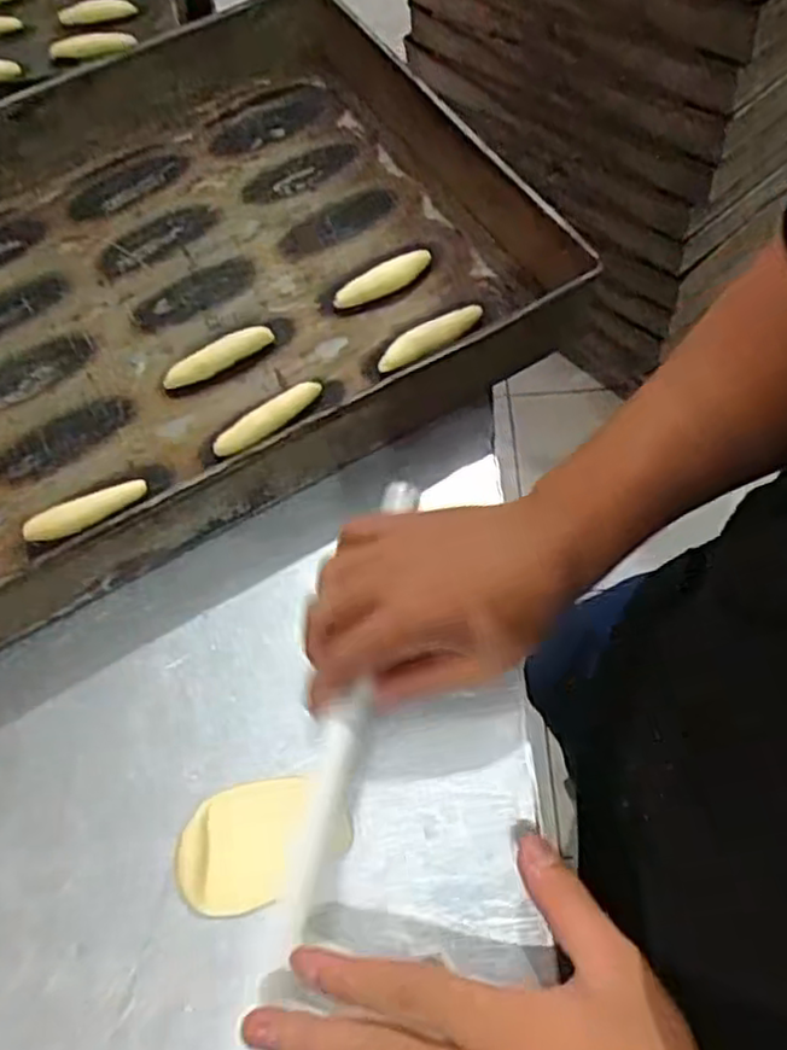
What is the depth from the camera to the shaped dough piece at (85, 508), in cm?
47.4
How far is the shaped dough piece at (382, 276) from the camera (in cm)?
54.5
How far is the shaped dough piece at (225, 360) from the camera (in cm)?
52.1
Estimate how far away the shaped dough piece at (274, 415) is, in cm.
49.4
